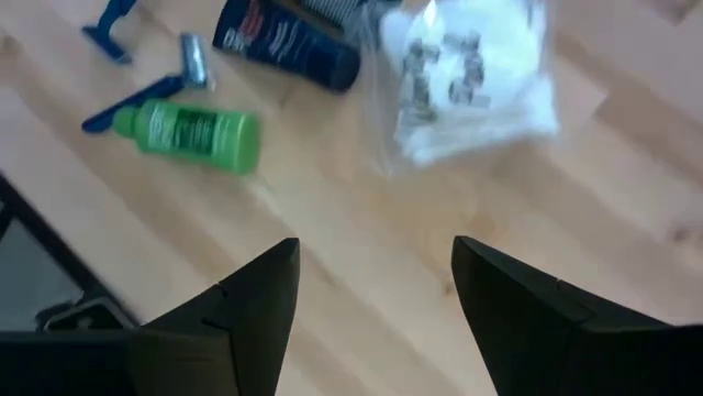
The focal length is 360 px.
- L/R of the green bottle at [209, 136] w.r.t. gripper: left
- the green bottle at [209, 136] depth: 21.5 cm
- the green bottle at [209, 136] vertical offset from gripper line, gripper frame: 1.4 cm up
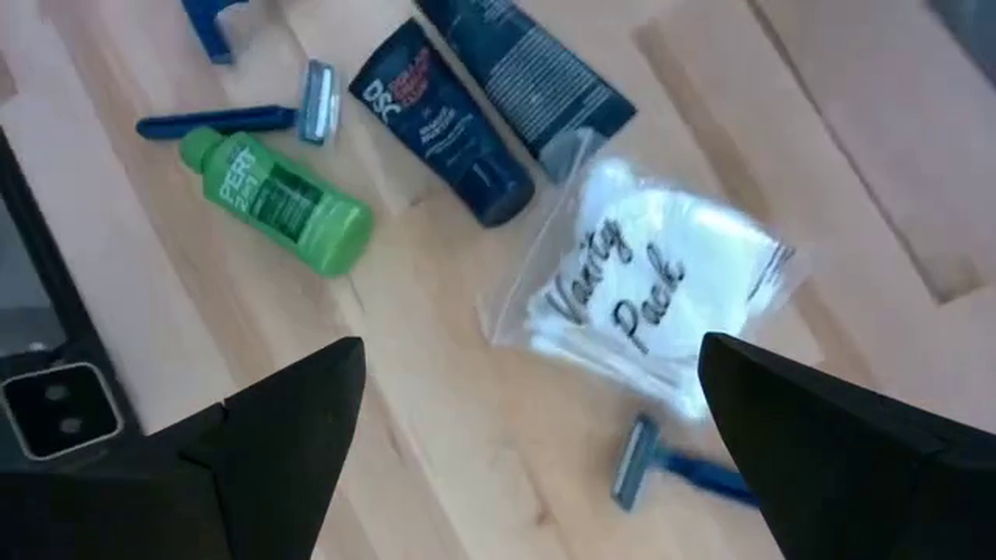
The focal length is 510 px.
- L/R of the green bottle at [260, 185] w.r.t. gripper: left
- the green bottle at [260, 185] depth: 22.5 cm
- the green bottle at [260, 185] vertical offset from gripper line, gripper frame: 1.5 cm up
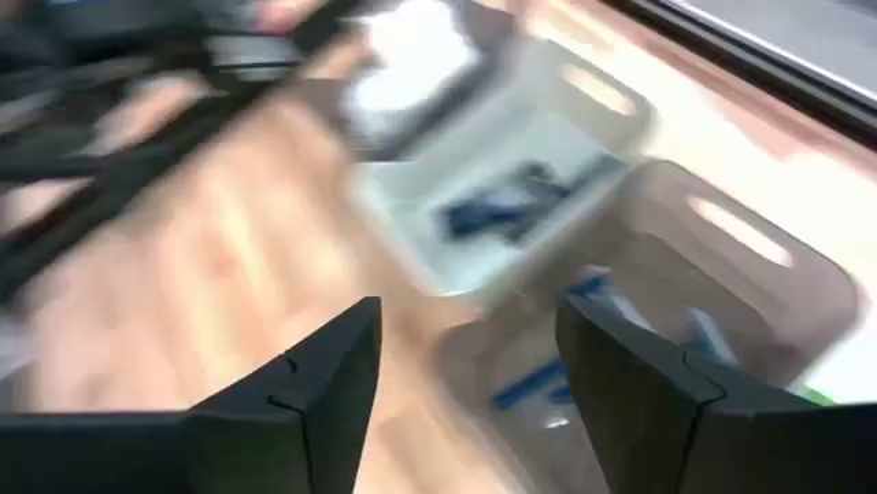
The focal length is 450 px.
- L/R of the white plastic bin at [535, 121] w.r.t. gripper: right
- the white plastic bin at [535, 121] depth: 38.9 cm
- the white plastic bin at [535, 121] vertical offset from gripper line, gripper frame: 2.0 cm up
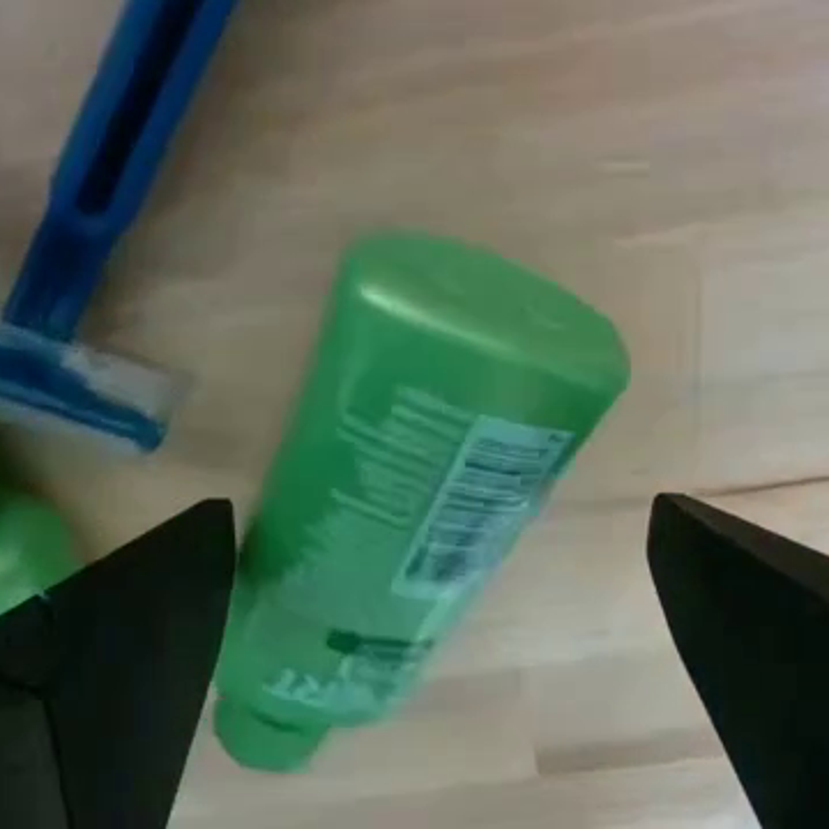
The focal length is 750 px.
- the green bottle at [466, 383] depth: 8.3 cm
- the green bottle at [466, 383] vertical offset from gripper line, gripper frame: 3.0 cm up
